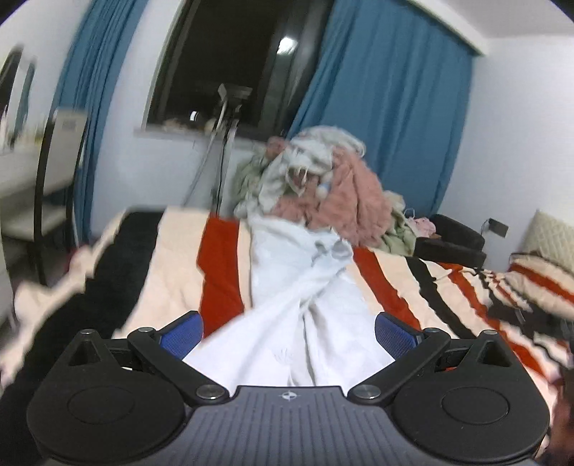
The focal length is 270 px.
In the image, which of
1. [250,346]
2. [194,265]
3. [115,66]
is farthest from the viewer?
[115,66]

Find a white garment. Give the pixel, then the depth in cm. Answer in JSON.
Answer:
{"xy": [298, 298], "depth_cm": 46.6}

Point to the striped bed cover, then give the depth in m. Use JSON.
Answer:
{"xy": [172, 272], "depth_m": 0.426}

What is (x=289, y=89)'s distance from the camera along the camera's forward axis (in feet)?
5.41

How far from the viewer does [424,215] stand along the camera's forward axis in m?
2.11

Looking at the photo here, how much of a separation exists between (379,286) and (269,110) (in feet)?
5.07

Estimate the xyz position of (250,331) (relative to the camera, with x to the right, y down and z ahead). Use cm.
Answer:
(-5.6, 11.1, 35.7)

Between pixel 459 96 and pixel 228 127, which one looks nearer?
pixel 228 127

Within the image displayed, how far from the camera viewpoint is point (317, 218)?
4.140ft

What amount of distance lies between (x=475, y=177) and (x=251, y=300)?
2.11 meters

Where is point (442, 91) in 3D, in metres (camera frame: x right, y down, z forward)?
(1.248, -1.315, 1.651)

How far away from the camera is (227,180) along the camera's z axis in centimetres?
157.2

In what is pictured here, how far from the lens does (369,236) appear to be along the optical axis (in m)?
1.39

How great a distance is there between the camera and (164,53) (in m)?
1.27

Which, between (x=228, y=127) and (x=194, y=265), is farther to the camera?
(x=228, y=127)

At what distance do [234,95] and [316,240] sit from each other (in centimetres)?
145.3

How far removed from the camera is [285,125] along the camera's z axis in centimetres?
172.4

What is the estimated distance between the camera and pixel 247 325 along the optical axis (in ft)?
1.20

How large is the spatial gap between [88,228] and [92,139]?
634mm
